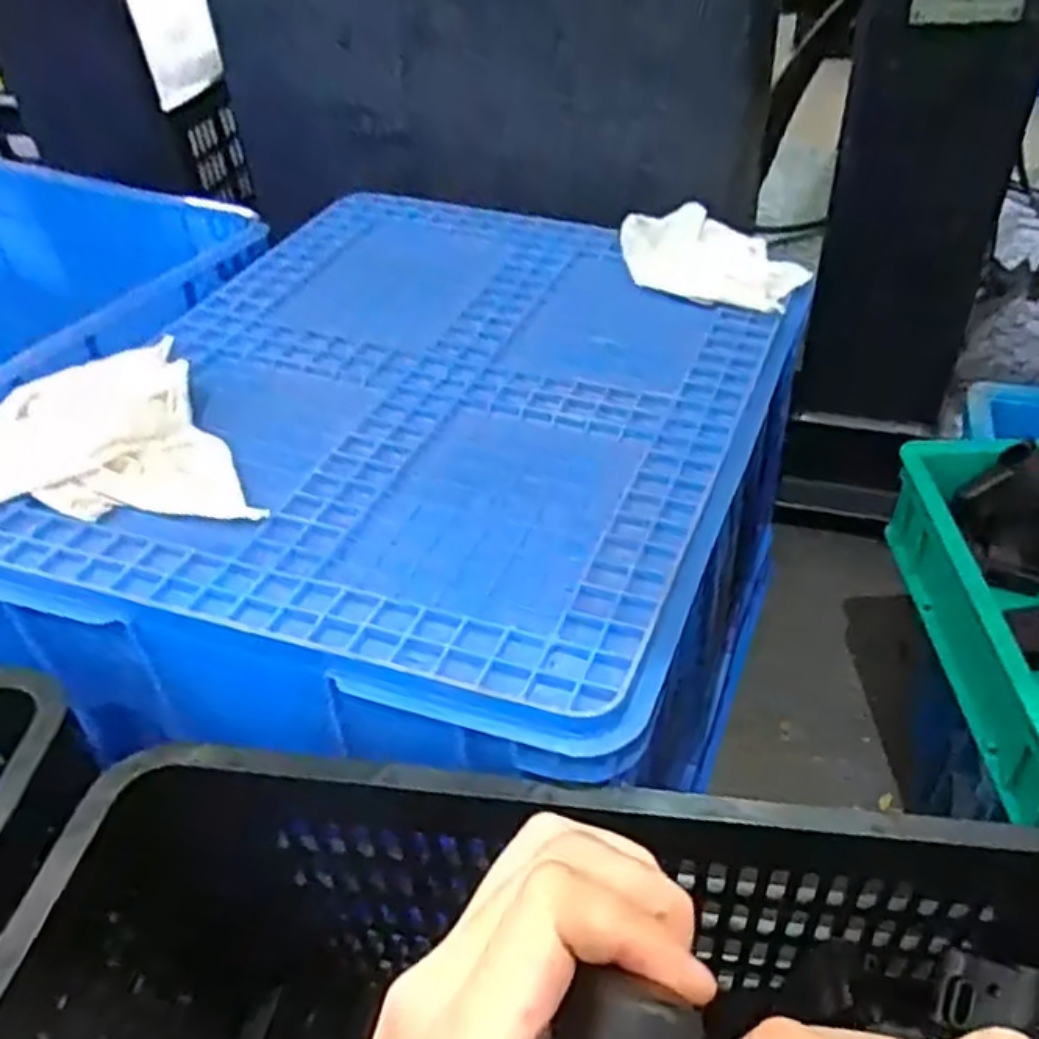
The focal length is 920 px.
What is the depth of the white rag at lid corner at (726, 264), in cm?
78.3
